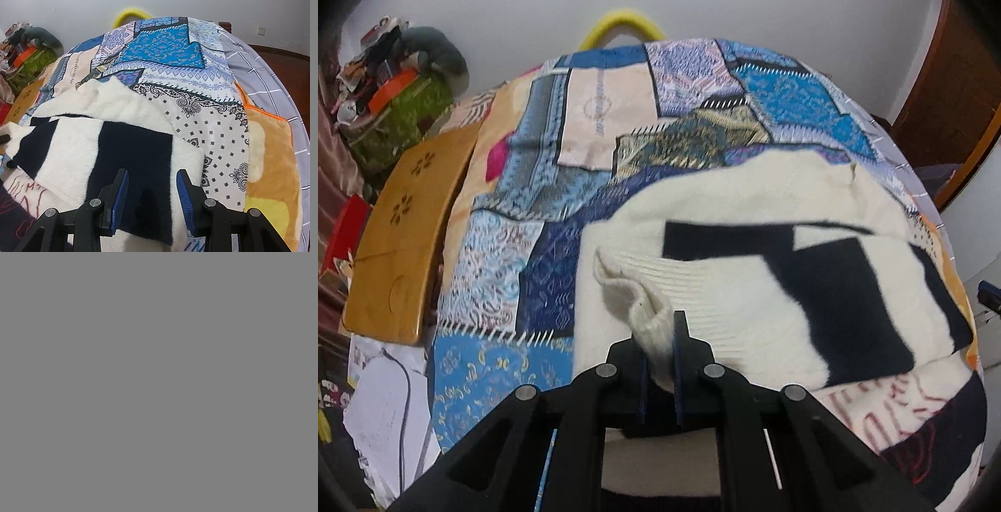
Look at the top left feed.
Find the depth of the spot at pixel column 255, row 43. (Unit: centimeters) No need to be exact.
Seen from the camera, the spot at pixel column 255, row 43 lies at a depth of 119 cm.
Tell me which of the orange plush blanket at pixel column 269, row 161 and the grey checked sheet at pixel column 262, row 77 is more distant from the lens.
In terms of distance to the camera, between the orange plush blanket at pixel column 269, row 161 and the grey checked sheet at pixel column 262, row 77 the larger belongs to the grey checked sheet.
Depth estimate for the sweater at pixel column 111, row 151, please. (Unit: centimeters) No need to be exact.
In camera coordinates, the sweater at pixel column 111, row 151 has a depth of 19 cm.
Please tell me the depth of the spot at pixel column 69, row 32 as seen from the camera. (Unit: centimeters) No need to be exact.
The spot at pixel column 69, row 32 lies at roughly 122 cm from the camera.
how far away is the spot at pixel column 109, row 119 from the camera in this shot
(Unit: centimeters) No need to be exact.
Seen from the camera, the spot at pixel column 109, row 119 lies at a depth of 25 cm.
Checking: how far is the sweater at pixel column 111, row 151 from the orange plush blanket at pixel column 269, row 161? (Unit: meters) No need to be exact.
The estimated distance from the orange plush blanket at pixel column 269, row 161 to the sweater at pixel column 111, row 151 is 0.26 m.
